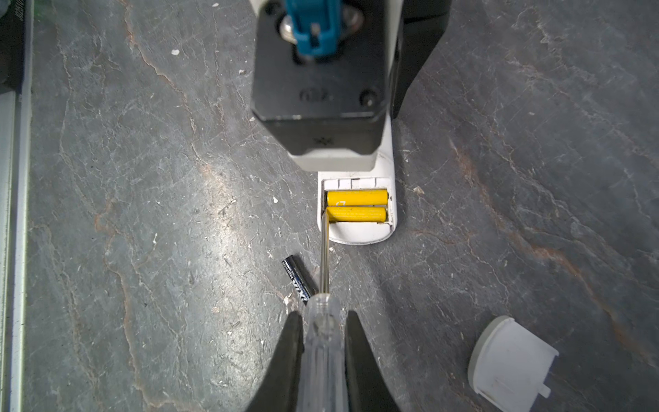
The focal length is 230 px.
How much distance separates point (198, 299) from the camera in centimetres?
17.7

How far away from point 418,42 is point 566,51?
0.171 meters

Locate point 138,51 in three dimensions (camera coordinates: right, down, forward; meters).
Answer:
(-0.184, -0.135, 0.228)

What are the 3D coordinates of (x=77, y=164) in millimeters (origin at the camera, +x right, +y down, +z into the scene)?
(-224, -28, 210)

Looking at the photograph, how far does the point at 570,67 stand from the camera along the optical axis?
0.184 m

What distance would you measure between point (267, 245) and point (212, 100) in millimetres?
134

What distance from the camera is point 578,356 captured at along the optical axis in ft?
0.488

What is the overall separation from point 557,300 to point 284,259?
0.190 meters

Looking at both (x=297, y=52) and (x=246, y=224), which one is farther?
(x=246, y=224)

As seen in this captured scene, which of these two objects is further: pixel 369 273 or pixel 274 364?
pixel 369 273

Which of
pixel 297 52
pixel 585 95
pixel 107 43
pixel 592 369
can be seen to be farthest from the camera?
pixel 107 43

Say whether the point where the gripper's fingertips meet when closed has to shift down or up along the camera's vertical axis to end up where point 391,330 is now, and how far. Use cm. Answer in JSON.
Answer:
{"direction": "down", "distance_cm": 3.7}

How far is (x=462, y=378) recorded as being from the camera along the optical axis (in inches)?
6.01

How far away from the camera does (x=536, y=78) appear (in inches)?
7.27

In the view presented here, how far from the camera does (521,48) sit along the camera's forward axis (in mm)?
191

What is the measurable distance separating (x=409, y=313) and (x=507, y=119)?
159 mm

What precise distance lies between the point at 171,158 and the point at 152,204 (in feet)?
0.131

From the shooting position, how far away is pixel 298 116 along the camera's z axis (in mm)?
51

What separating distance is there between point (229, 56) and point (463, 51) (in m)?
0.208

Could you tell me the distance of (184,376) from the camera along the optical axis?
16.8 cm

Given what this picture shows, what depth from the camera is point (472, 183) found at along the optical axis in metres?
0.174

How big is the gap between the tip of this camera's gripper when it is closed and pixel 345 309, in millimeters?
78

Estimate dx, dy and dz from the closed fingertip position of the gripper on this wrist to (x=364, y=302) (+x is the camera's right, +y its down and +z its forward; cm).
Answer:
(3.0, 2.0, 7.2)

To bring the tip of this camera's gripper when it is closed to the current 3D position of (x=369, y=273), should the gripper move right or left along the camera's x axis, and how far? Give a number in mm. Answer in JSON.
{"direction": "right", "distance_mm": 34}

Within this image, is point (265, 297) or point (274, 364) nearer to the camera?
point (274, 364)

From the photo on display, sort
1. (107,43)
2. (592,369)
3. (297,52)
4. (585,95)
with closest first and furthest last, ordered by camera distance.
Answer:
(297,52)
(592,369)
(585,95)
(107,43)

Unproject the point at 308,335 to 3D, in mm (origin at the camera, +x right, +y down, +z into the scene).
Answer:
(-6, 45, 81)
